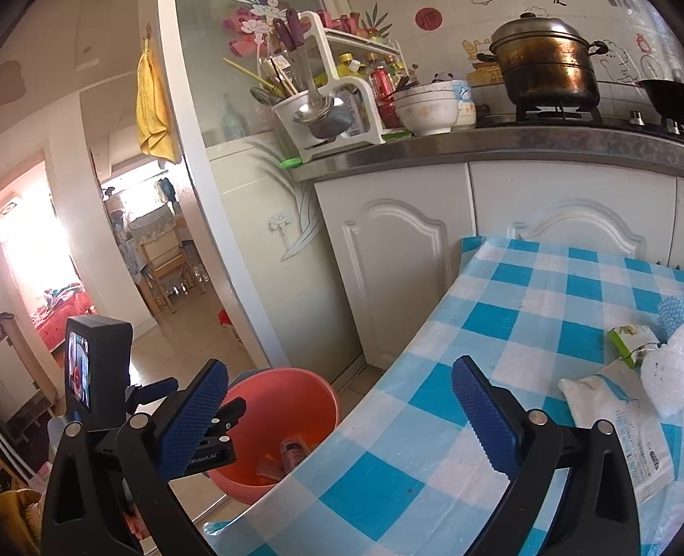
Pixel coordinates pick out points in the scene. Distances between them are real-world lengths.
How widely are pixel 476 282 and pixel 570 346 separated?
171 mm

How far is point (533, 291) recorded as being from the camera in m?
0.301

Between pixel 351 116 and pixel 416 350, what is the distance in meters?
0.500

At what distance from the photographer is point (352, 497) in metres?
0.156

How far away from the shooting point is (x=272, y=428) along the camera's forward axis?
0.458 metres

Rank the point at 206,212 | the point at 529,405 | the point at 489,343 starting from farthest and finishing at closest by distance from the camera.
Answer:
the point at 206,212 > the point at 489,343 > the point at 529,405

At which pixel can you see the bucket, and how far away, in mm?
(291, 408), 457 mm

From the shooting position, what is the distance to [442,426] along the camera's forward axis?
192 millimetres

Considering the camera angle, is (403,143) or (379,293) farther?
(379,293)

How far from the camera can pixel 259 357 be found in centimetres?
82.7

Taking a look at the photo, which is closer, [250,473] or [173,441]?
[173,441]

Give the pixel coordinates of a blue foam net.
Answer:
(675, 316)

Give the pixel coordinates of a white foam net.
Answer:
[672,376]

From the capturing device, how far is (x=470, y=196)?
459 millimetres

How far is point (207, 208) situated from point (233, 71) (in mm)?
406

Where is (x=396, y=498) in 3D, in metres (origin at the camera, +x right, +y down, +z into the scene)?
(0.039, 0.155, 0.147)

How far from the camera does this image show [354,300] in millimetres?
838

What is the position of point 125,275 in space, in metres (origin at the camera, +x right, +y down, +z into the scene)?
(-1.895, -0.031, 1.889)

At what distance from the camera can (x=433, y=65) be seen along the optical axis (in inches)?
29.51

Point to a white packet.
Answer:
(619, 430)

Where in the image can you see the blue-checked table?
(497,300)

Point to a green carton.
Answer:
(630,339)

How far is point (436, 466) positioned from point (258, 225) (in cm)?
68.1
